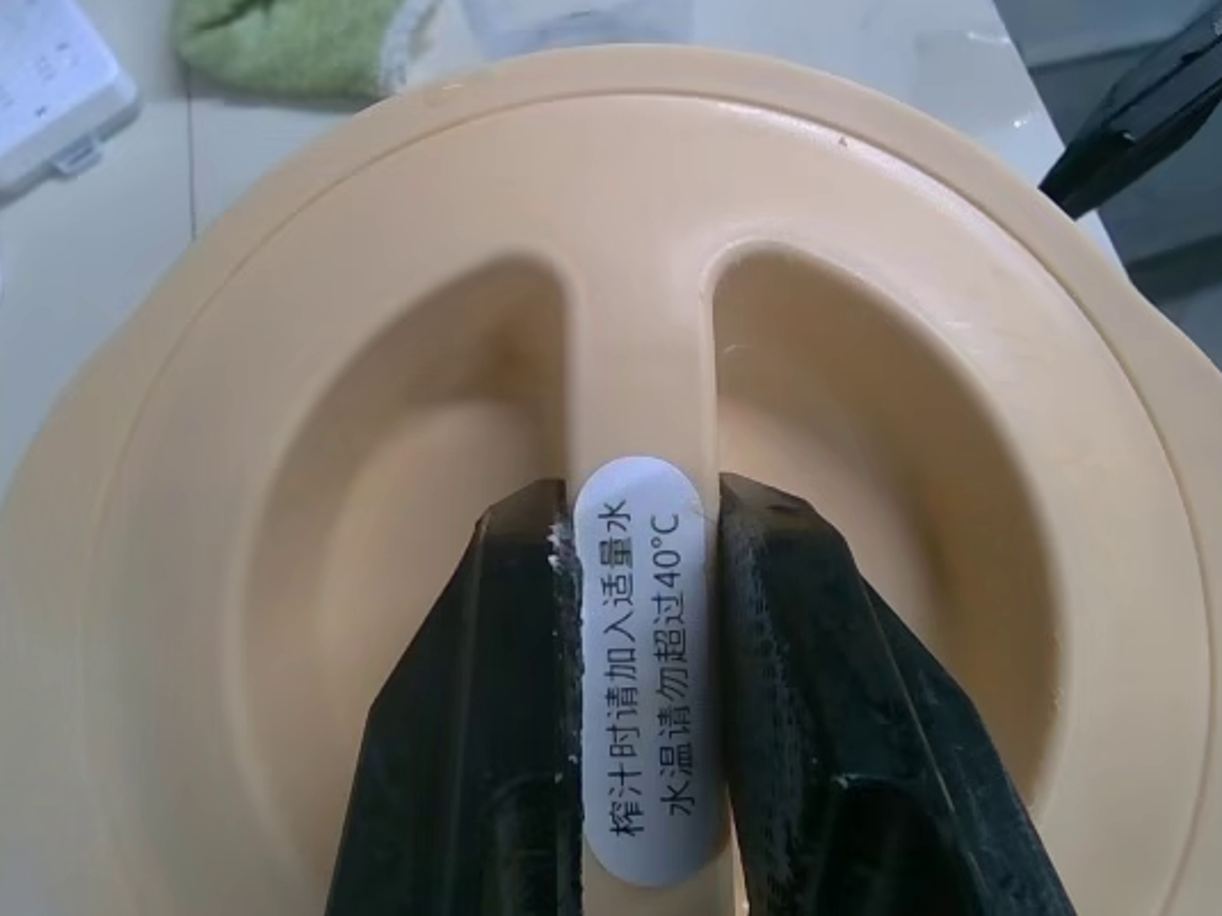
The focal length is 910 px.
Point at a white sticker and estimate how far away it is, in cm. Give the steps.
Pixel: (652, 752)
Edges: (640, 457), (655, 884)
Span in the image = sqrt((655 - 640)^2 + (884 - 457)^2) = 427 px
Actual span ≈ 4.0 cm
Depth = focal length * actual span / span in the image = 910 * 4.0 / 427 = 8.5 cm
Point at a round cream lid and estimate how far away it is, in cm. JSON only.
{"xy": [549, 266], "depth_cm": 10.5}
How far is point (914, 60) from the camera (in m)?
0.398
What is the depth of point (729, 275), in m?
0.108
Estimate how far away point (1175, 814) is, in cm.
9.2
